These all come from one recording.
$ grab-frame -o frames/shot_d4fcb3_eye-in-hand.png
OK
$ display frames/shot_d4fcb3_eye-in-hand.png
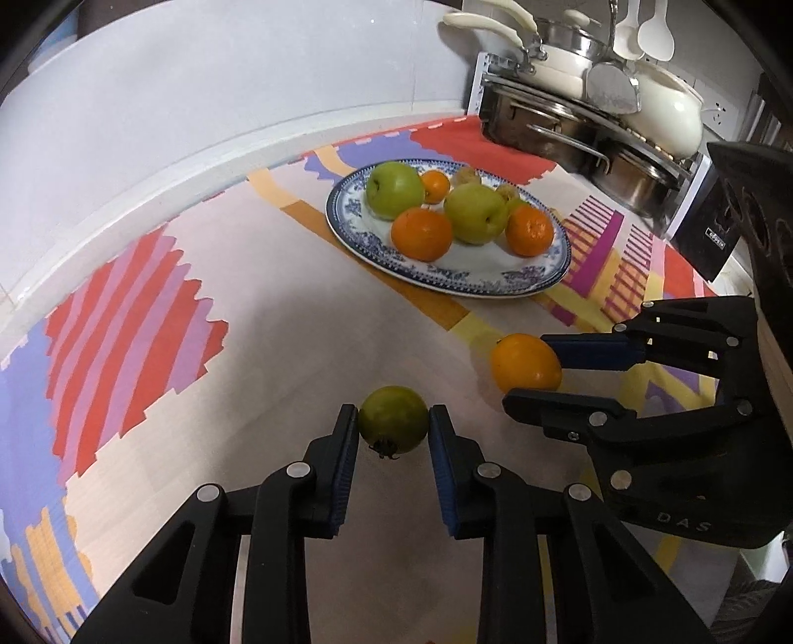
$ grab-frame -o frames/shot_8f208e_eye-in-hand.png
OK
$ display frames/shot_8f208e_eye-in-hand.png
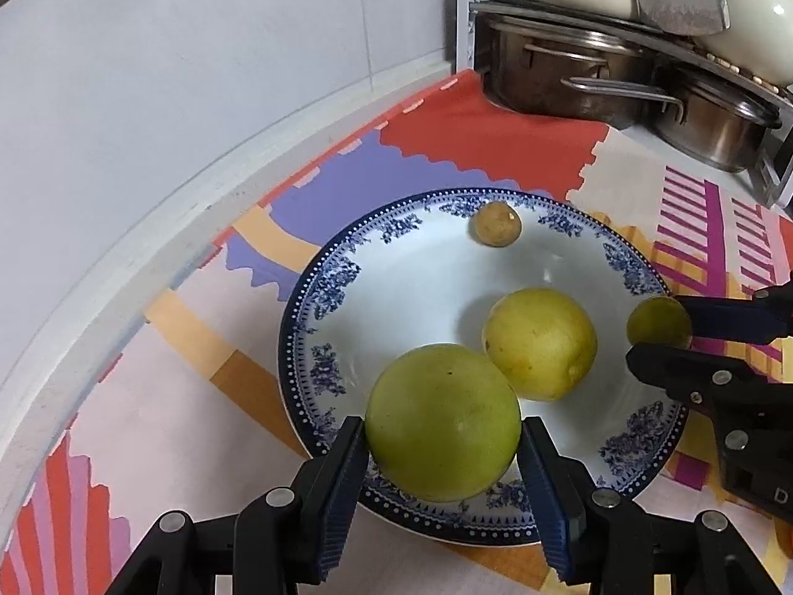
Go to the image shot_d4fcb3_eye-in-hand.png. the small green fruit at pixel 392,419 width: 2.8 centimetres.
